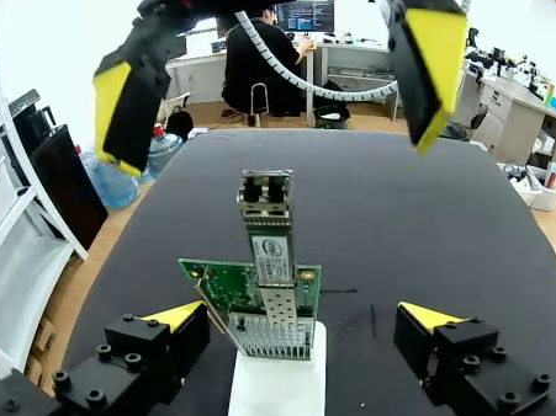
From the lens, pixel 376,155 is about forty-four centimetres away.
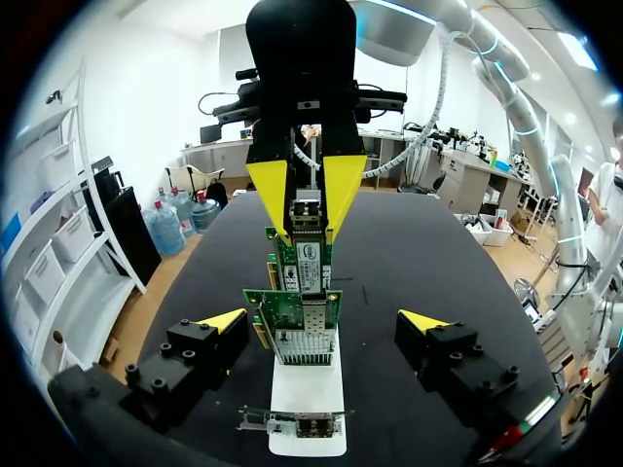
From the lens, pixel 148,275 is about one hundred twenty centimetres away.
